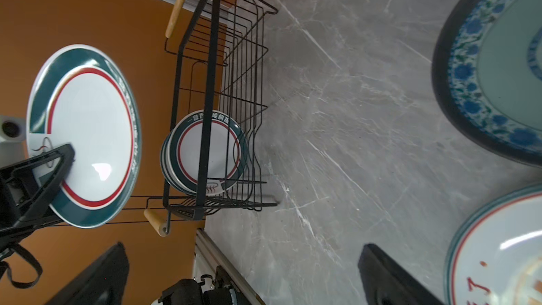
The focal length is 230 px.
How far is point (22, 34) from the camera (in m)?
0.590
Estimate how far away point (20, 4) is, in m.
0.591
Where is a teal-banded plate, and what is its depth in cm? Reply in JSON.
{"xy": [82, 111], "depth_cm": 25.9}
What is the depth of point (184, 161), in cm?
50.3
